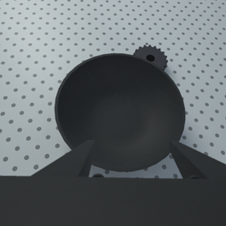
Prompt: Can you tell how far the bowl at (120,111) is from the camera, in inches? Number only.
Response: 8.8

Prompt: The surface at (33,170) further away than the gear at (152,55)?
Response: No.

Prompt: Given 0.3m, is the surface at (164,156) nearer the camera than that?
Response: Yes.

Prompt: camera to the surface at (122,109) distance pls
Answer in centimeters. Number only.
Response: 22.6

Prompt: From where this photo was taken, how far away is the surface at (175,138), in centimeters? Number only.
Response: 18.3

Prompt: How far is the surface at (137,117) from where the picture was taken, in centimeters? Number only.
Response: 22.3

